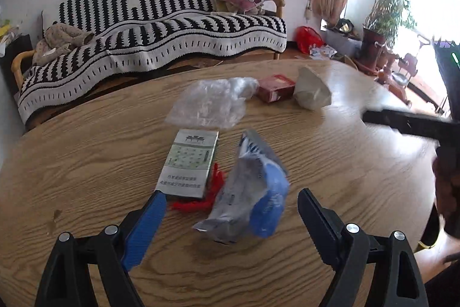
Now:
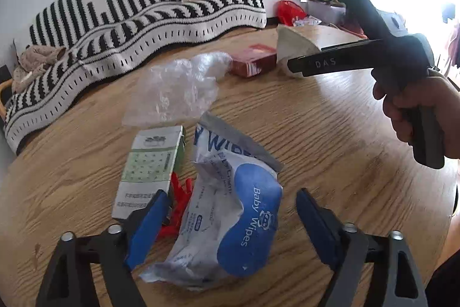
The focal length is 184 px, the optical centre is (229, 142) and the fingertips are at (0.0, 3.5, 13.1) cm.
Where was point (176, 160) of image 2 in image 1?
[213, 156]
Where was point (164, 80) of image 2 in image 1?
[207, 93]
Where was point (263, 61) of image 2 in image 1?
[283, 90]
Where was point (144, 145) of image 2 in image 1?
[185, 141]
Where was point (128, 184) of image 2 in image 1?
[170, 168]
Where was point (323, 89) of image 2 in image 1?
[326, 121]
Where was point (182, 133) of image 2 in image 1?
[217, 137]
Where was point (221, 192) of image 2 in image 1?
[252, 179]
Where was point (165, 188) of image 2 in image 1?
[204, 176]
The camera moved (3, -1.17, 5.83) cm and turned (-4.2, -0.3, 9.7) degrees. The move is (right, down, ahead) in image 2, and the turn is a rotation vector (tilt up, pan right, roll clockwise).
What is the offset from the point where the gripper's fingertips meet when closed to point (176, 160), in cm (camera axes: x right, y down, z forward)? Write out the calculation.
Match in image 1: (213, 156)
Lens distortion: small
Corrected for the turn = (213, 156) rotated by (4.2, 0.3, -9.7) degrees = (215, 145)
Parallax in x = 215 - 176 = 39 px
Pixels from centre = 215 - 229 = -14 px
Depth = (focal length · move right - pixels from centre · move ahead) / parallax = (184 · 3 - (-14) · 5.83) / 39 = (552 - (-81.62)) / 39 = 633.62 / 39 = 16.2 cm
Right of the camera = (x - centre x) · depth / focal length = (176 - 229) · 16.2 / 184 = -4.7 cm
Down from the camera = (y - centre y) · depth / focal length = (160 - 142) · 16.2 / 184 = 1.6 cm
From the fingertips = (right, down, depth) - fingertips = (-4.7, 1.6, 16.2) - (0.0, 3.5, 13.1) = (-4.7, -1.9, 3.1) cm
Between the fingers? no
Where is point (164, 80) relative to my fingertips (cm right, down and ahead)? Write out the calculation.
Match in image 1: (207, 93)
Lens distortion: too large to triangulate
Estimated depth ≈ 19.0 cm
Right of the camera ≈ -7.4 cm
Down from the camera ≈ -7.0 cm
From the fingertips = (right, down, depth) - fingertips = (-7.4, -7.0, 19.0) - (0.0, 3.5, 13.1) = (-7.4, -10.5, 5.9) cm
Between the fingers? no
